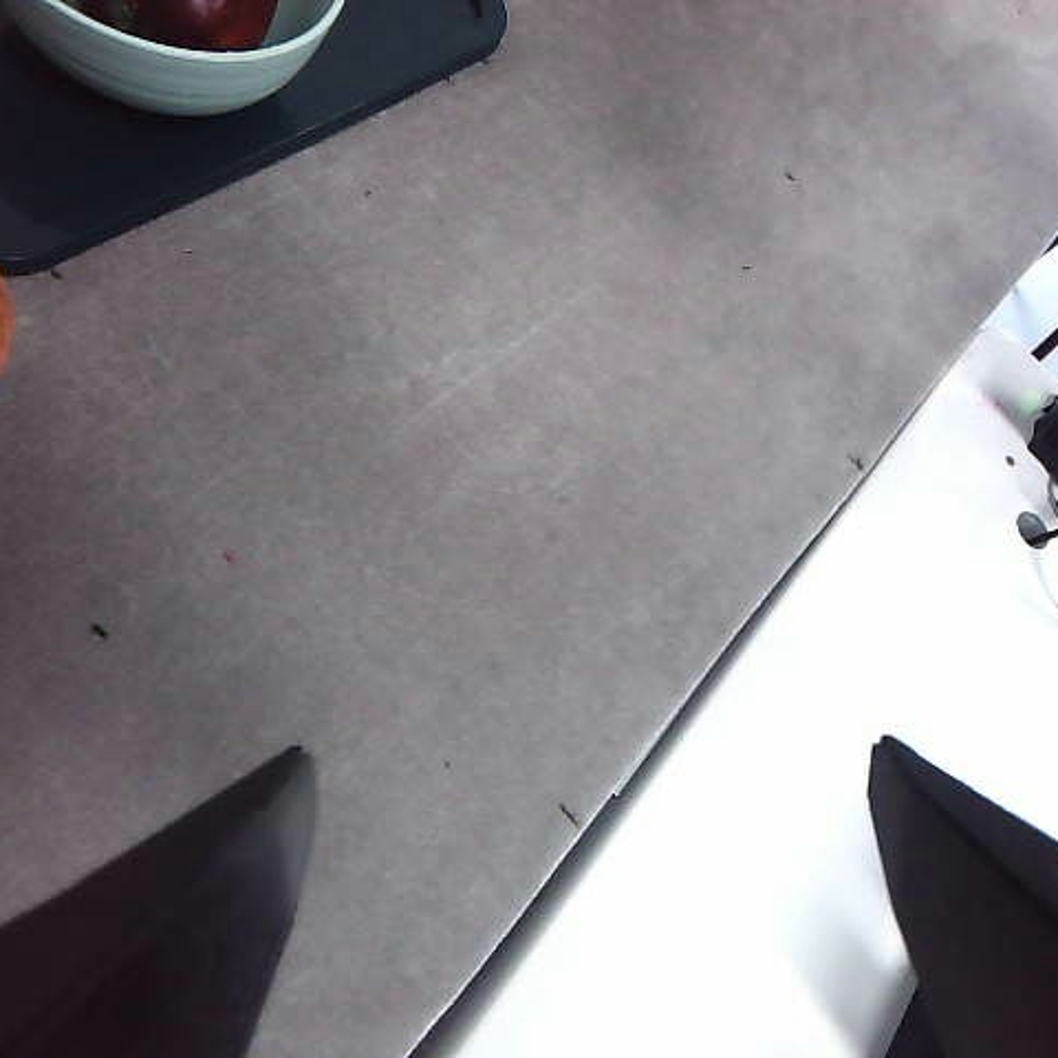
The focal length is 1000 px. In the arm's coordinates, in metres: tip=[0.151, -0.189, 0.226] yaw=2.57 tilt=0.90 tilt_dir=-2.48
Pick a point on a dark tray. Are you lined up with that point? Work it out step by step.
Dark tray: at (47, 166)
Spot straight below the gripper: (329, 934)
Gap right in the picture: about -0.125 m
Gap up in the picture: about 0.233 m
Picture right, in the arm's axes = (cos(yaw), sin(yaw)) = (cos(2.57), sin(2.57)) = (-0.841, 0.541)
Picture up, in the arm's axes = (-sin(yaw), cos(yaw)) = (-0.541, -0.841)
Move = gap right * picture right + gap up * picture up = -0.125 * (-0.841, 0.541) + 0.233 * (-0.541, -0.841) = (-0.021, -0.264) m
Goal = tip + move = (0.151, -0.189) + (-0.021, -0.264) = (0.130, -0.453) m
Distance to move = sqrt((-0.021)^2 + (-0.264)^2) = 0.265 m
Lined up (within 0.02 m)? 0.265 >= 0.02, so no
